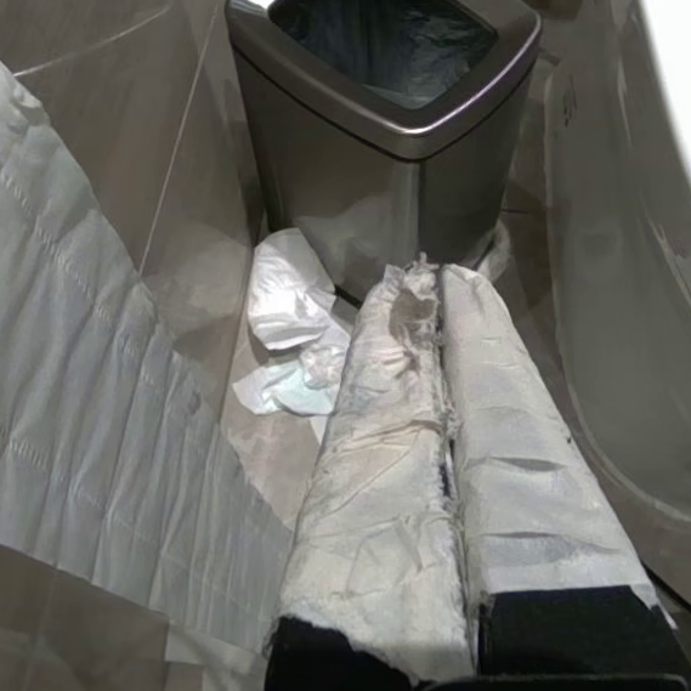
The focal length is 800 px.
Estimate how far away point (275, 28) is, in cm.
63.7
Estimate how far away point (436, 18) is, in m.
0.687
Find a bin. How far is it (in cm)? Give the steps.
Position in the image: (383, 43)
Edges: (249, 128), (531, 70)
Size in pixels = sqrt((531 - 249)^2 + (128 - 70)^2) = 288 px
True size: about 24.8 cm
Depth = focal length * true size / size in pixels = 800 * 24.8 / 288 = 68.9 cm
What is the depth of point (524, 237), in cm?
90.2
